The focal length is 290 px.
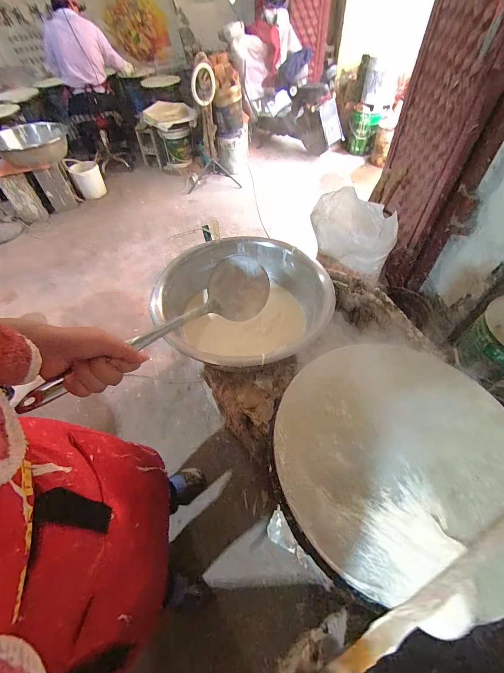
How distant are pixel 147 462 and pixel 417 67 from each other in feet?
7.14

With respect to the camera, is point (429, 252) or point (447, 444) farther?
point (429, 252)

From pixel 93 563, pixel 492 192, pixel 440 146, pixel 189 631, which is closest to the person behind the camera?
pixel 93 563

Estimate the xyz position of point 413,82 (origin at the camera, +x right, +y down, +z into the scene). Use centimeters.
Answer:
(86.4, -137.3, 157.3)

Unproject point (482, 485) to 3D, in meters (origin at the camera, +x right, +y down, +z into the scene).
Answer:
(0.322, 0.208, 0.442)

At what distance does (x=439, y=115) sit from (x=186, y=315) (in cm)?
167.6

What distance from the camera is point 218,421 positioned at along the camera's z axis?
1.41 metres

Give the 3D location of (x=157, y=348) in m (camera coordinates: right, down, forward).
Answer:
(-0.514, 0.059, 1.556)

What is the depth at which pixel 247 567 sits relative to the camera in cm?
111.7

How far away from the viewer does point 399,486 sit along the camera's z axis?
1.448 feet

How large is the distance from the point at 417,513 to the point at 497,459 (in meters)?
0.16

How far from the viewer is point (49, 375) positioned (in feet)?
1.03

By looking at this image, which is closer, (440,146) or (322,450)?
(322,450)

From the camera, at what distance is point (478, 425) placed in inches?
19.19

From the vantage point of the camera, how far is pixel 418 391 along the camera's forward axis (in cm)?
52.0

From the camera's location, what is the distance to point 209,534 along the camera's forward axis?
115.4 cm

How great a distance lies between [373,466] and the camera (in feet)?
1.50

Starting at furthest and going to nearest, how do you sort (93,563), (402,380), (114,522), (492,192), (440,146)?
(440,146) → (492,192) → (402,380) → (114,522) → (93,563)

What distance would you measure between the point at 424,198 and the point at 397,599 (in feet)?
5.46

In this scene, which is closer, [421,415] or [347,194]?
[421,415]

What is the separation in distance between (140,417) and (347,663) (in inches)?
51.64

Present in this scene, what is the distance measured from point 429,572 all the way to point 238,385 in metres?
0.52

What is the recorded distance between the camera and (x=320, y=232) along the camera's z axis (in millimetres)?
1246
